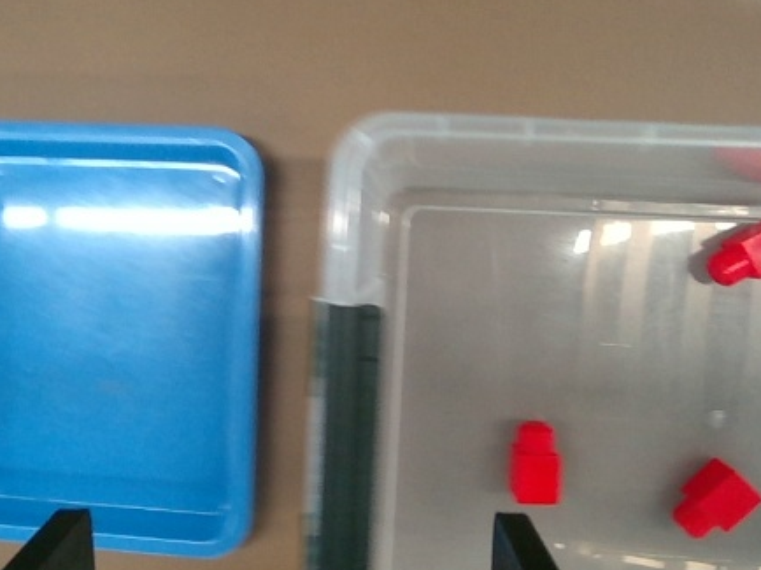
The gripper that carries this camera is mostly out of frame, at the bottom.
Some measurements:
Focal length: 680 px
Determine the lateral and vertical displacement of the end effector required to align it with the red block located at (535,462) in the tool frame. The gripper should go 15.6 centimeters to the right and 8.9 centimeters down.
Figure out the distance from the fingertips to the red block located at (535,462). That's about 37.2 centimeters.
